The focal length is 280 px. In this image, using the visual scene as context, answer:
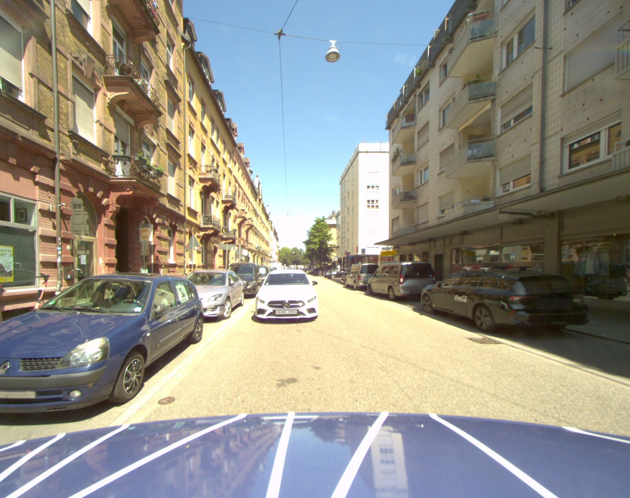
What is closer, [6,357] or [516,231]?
[6,357]

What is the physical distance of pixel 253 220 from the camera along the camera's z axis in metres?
47.1

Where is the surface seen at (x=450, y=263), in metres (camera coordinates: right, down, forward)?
(8.21, 0.98, 17.70)

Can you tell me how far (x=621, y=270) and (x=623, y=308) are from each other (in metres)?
1.18

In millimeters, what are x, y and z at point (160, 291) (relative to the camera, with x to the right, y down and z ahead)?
(-2551, 695, 4265)

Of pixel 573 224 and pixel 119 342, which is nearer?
pixel 119 342

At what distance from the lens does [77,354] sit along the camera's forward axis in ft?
8.04

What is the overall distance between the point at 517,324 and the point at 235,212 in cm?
3031

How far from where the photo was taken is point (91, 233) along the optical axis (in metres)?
8.83

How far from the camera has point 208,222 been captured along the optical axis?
1934 centimetres

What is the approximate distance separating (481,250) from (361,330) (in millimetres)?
14262

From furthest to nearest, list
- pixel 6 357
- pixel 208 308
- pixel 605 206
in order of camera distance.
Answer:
pixel 605 206
pixel 208 308
pixel 6 357

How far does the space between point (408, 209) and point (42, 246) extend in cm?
2280

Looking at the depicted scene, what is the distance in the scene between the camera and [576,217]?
10391mm

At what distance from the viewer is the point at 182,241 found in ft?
53.0

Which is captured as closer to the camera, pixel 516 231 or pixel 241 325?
pixel 241 325

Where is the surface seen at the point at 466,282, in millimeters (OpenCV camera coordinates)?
(3960, 928, 7636)

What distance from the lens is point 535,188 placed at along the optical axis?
37.7ft

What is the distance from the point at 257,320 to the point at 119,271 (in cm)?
734

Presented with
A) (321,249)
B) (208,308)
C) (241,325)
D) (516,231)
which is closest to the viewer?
(208,308)

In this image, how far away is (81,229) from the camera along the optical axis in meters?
9.01

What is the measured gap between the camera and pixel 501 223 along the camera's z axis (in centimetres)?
1324

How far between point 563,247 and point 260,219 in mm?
51895
